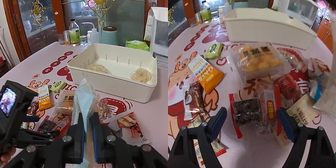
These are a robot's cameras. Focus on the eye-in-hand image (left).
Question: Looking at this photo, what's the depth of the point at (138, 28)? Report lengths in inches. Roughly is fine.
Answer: 24 inches.

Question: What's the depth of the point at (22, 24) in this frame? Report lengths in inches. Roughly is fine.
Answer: 42 inches.

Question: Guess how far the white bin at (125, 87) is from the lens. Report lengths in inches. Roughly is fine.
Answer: 13 inches.

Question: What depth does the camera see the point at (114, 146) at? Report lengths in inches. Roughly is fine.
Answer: 3 inches.

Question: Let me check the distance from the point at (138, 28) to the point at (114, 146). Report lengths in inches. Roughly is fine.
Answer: 30 inches.

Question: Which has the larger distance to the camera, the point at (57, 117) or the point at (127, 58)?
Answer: The point at (127, 58).

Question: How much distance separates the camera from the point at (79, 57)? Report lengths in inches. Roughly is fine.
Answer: 19 inches.

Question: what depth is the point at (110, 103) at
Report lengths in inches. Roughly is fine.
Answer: 14 inches.

